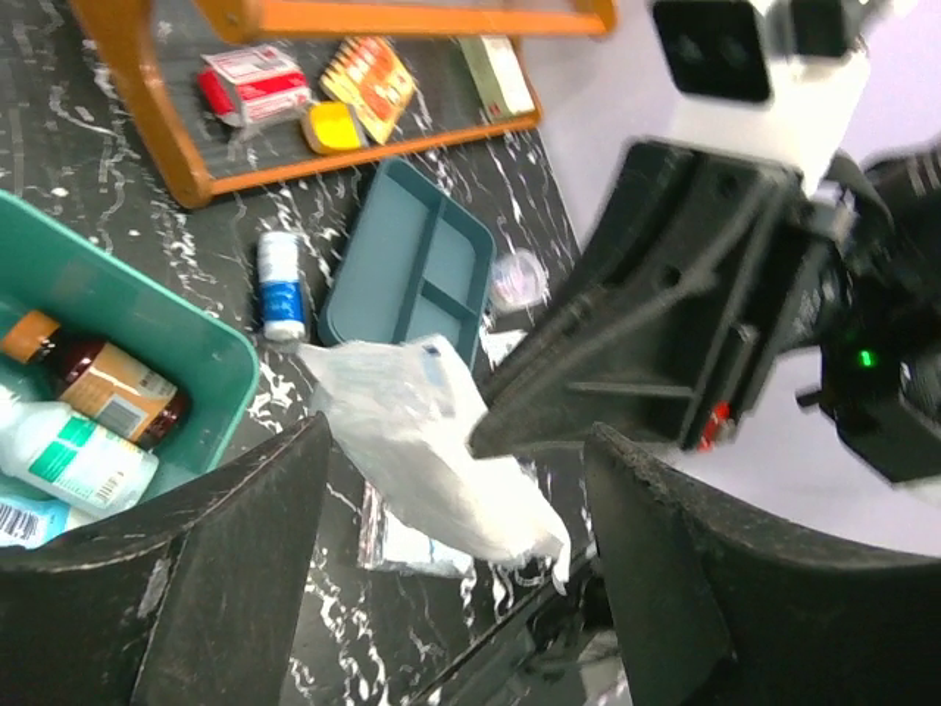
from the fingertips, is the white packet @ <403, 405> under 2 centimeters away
no
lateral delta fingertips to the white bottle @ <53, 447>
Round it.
22 centimeters left
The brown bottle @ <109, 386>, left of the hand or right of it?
left
